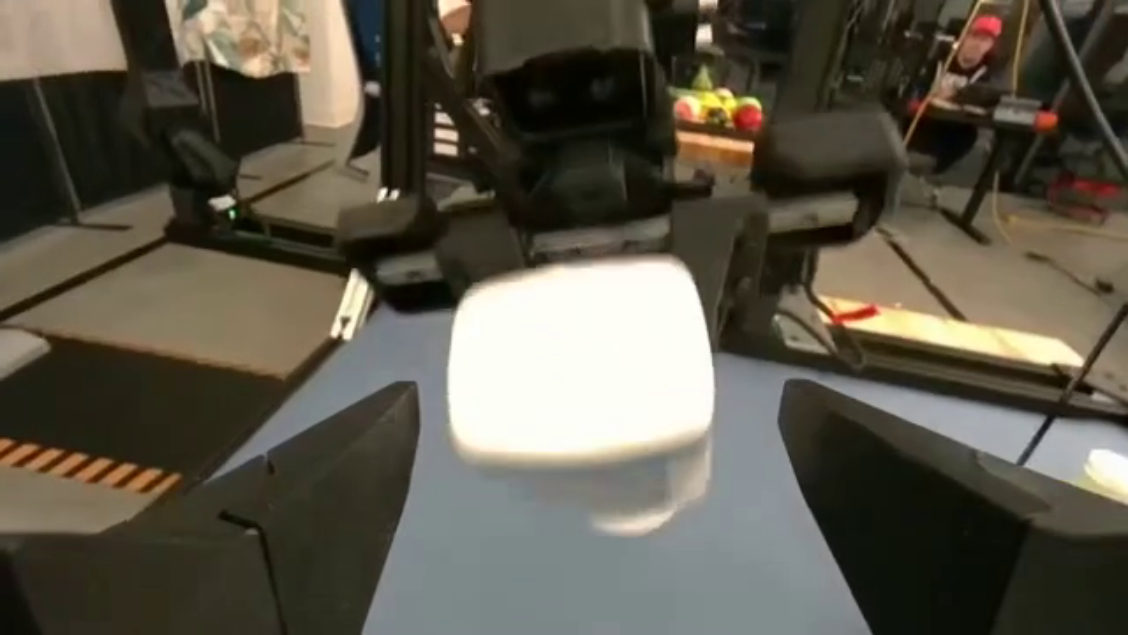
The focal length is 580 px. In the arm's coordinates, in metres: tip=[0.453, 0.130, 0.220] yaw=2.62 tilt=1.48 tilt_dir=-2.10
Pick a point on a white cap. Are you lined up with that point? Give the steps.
White cap: at (582, 355)
Going straight down, the gripper lands at: (616, 413)
Offset right in the image ≈ -0.007 m
Offset up in the image ≈ 0.010 m
Image right, in the arm's axes = (cos(yaw), sin(yaw)) = (cos(2.62), sin(2.62)) = (-0.867, 0.498)
Image up, in the arm's axes = (-sin(yaw), cos(yaw)) = (-0.498, -0.867)
Move = offset right * image right + offset up * image up = -0.007 * (-0.867, 0.498) + 0.010 * (-0.498, -0.867) = (0.001, -0.012) m
Target = tip + move = (0.453, 0.130) + (0.001, -0.012) = (0.454, 0.118) m
Distance to move = sqrt(0.001^2 + (-0.012)^2) = 0.012 m
Lined up (within 0.02 m)? 0.012 < 0.02, so yes
